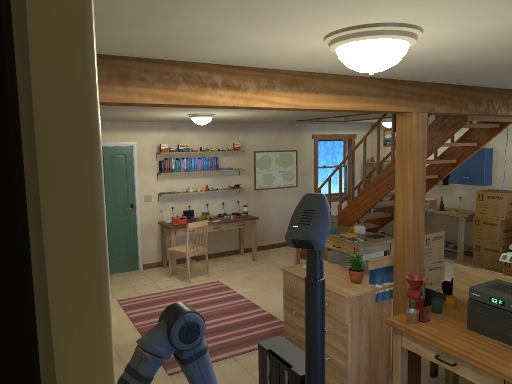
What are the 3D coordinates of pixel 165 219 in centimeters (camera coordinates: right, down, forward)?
(-148.8, 45.2, 692.8)

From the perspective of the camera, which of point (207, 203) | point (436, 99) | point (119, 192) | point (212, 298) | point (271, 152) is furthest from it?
point (271, 152)

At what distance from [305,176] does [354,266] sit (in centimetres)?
525.3

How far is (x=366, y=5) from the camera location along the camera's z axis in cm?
120.4

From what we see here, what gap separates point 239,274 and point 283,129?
2.94m

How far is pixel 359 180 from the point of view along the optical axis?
8.99 metres

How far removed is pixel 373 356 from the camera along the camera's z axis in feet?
9.94

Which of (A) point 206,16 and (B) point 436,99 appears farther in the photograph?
(B) point 436,99

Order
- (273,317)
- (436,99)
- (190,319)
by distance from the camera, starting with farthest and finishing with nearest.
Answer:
(273,317) → (436,99) → (190,319)

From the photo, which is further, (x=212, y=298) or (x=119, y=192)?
(x=119, y=192)

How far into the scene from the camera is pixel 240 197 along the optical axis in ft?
24.90

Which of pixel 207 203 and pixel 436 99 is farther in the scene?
pixel 207 203

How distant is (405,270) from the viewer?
2.87 m

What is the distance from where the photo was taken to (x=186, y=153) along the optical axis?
7009mm

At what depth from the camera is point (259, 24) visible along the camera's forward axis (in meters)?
1.37

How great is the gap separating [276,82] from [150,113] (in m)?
3.10

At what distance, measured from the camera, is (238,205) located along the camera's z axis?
7553 mm

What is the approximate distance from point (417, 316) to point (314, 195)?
6.298 ft

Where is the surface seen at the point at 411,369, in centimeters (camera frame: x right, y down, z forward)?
(108.3, 123.6, 293.4)

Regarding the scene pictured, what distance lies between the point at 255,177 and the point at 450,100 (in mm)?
4978

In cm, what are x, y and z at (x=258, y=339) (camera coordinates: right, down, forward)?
(2.5, 150.0, 428.5)

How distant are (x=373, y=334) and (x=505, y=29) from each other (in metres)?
2.20

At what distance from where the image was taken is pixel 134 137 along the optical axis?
6.56 m
